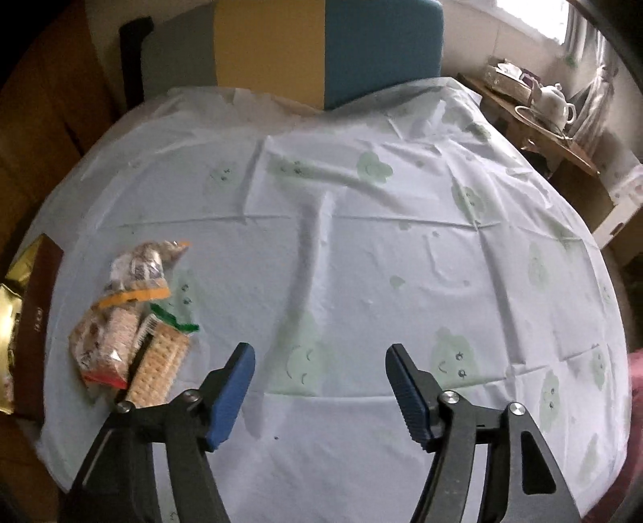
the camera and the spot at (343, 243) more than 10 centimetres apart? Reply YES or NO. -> YES
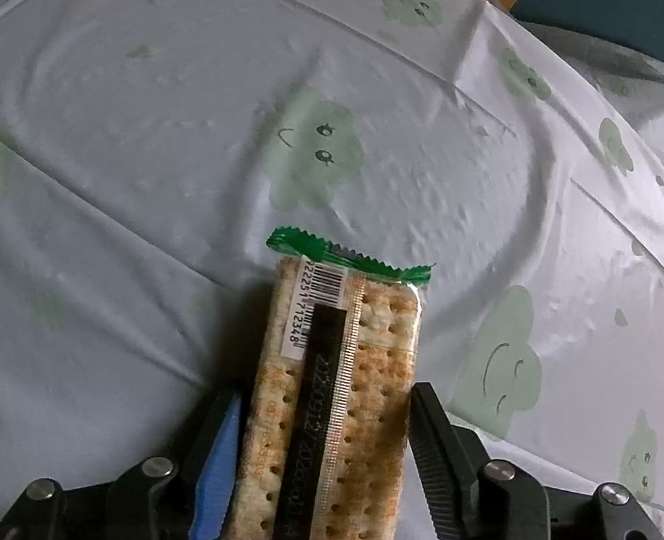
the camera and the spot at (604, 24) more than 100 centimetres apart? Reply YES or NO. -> NO
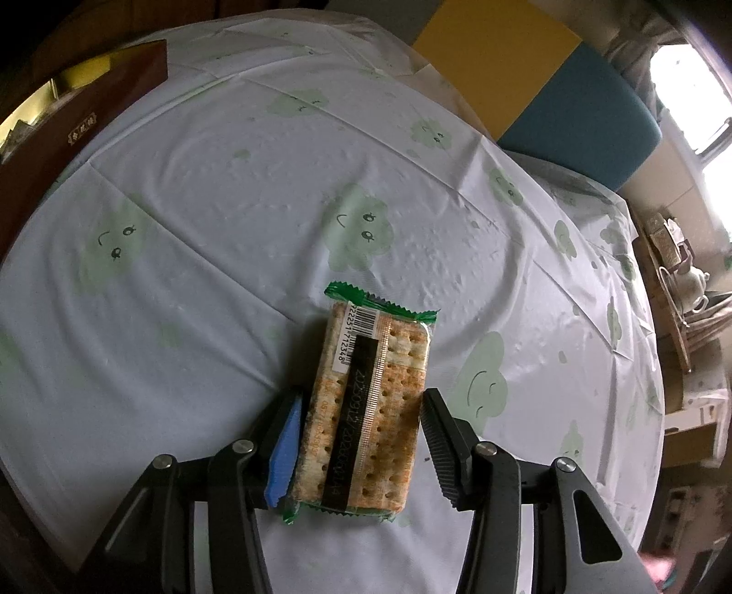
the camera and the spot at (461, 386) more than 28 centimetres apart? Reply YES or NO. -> NO
